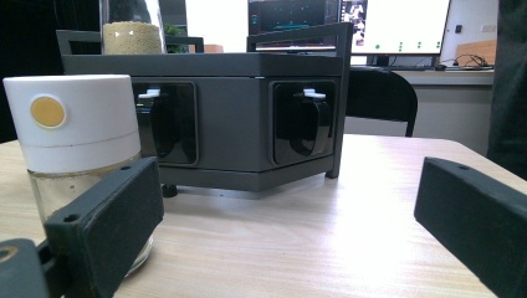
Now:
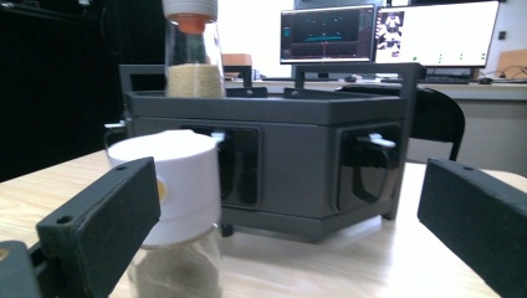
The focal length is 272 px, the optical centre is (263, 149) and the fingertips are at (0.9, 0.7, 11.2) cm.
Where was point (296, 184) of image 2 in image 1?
[233, 138]
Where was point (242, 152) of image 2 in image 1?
[180, 107]
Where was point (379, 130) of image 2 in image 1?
[314, 86]
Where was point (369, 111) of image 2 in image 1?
[302, 65]
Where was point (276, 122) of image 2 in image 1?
[210, 76]
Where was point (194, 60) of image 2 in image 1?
[130, 17]
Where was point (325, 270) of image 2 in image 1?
[261, 219]
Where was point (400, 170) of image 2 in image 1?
[338, 128]
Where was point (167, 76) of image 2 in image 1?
[101, 35]
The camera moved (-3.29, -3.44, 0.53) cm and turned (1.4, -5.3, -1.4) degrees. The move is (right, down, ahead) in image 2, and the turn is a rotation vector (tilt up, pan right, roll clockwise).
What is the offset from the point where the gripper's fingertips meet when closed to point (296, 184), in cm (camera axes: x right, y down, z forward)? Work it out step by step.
In image 1: (233, 138)
Lens distortion: small
With the camera's turn undone = (233, 138) rotated by (-1.4, 5.3, 1.4) degrees = (258, 144)
Parallax in y = 144 - 184 = -40 px
Pixels from centre = 144 - 149 = -5 px
Depth = (focal length * move down - pixels from centre * move ahead) / parallax = (272 * (-3.44) - (-5) * 0.53) / (-40) = (-935.68 - (-2.65)) / (-40) = -933.03 / (-40) = 23.3 cm
Right of the camera = (x - centre x) * depth / focal length = (296 - 263) * 23.3 / 272 = 2.8 cm
Down from the camera = (y - centre y) * depth / focal length = (184 - 149) * 23.3 / 272 = 3.0 cm
Offset = (right, down, depth) - fingertips = (2.8, 3.0, 23.3) - (0.9, 0.7, 11.2) = (1.9, 2.3, 12.1) cm
Would closing now pinch that exact spot? no
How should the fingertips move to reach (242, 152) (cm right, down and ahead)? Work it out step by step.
In image 1: (180, 107)
Lens distortion: small
With the camera's turn undone = (180, 107) rotated by (-1.4, 5.3, 1.4) degrees = (208, 113)
Parallax in y = 113 - 152 = -39 px
Pixels from centre = 113 - 149 = -36 px
Depth = (focal length * move down - pixels from centre * move ahead) / parallax = (272 * (-3.44) - (-36) * 0.53) / (-39) = (-935.68 - (-19.08)) / (-39) = -916.6 / (-39) = 23.5 cm
Right of the camera = (x - centre x) * depth / focal length = (242 - 263) * 23.5 / 272 = -1.8 cm
Down from the camera = (y - centre y) * depth / focal length = (152 - 149) * 23.5 / 272 = 0.3 cm
Offset = (right, down, depth) - fingertips = (-1.8, 0.3, 23.5) - (0.9, 0.7, 11.2) = (-2.7, -0.4, 12.3) cm
Would closing now pinch that exact spot? no
